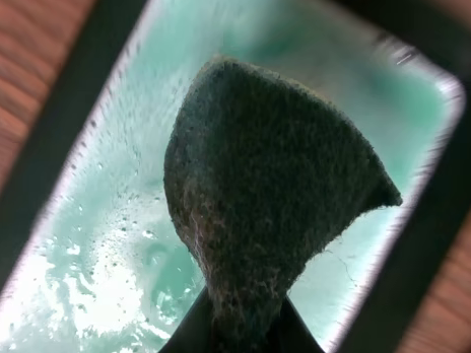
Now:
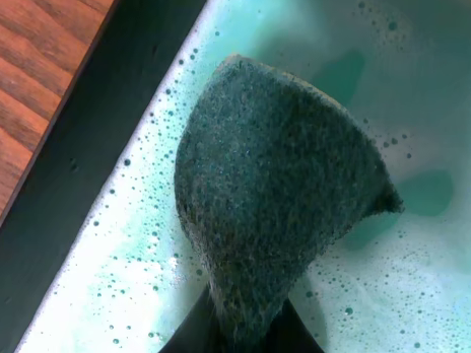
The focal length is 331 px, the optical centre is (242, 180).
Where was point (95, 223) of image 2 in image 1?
[74, 170]
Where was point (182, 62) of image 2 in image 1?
[131, 55]
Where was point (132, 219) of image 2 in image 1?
[101, 166]
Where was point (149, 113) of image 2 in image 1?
[110, 91]
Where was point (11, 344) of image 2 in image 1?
[14, 260]
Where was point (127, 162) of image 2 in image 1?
[95, 126]
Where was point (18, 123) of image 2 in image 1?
[9, 99]
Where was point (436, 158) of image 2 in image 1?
hidden
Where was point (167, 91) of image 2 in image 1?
[122, 76]
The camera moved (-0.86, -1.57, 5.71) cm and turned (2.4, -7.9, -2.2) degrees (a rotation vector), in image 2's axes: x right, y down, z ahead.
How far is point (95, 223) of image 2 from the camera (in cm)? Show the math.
In image 1: (74, 170)
Lens distortion: small
Without the rotation = (74, 170) rotated by (-2.4, 7.9, 2.2) degrees = (128, 179)
Shift in y = 179 − 223 = -44 px
Pixels from centre = 179 − 180 = -1 px
Depth = (focal length × move down − pixels from centre × move ahead) ÷ shift = (331 × (-1.57) − (-1) × 5.71) ÷ (-44) = (-519.67 − (-5.71)) ÷ (-44) = -513.96 ÷ (-44) = 11.7 cm
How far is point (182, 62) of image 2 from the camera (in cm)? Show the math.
In image 1: (131, 55)
Lens distortion: small
Without the rotation = (131, 55) rotated by (-2.4, 7.9, 2.2) degrees = (185, 71)
Shift in y = 71 − 62 = 9 px, too small to triangulate
Depth ≈ 11.0 cm
